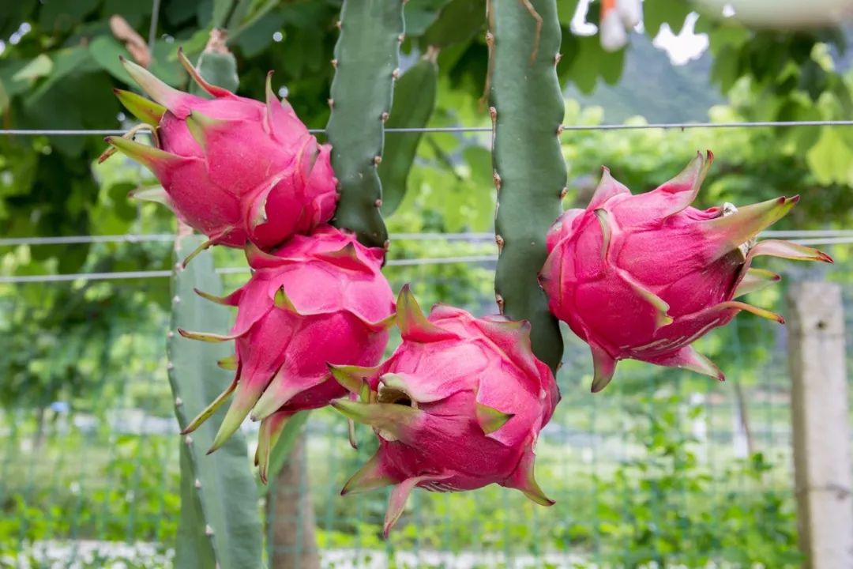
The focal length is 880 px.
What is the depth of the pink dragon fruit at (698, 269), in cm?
45.8
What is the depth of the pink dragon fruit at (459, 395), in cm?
43.2
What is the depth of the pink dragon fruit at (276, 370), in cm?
48.0
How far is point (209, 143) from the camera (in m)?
0.512
